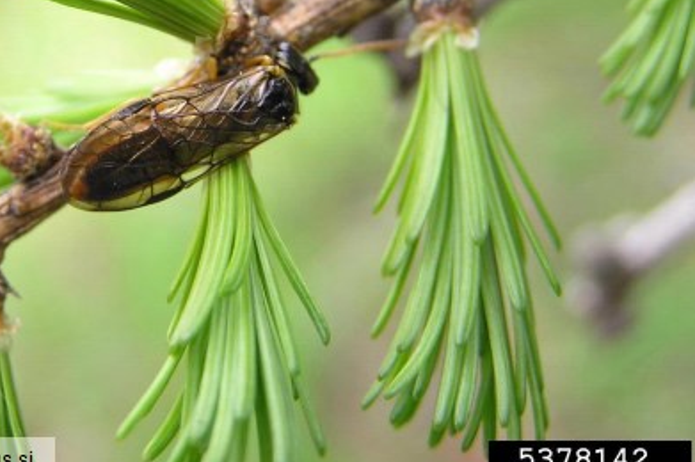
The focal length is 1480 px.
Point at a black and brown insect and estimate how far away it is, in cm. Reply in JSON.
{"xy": [183, 134], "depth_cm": 6.2}
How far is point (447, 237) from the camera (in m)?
0.063
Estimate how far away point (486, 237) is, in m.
0.062
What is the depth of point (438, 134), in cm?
6.4
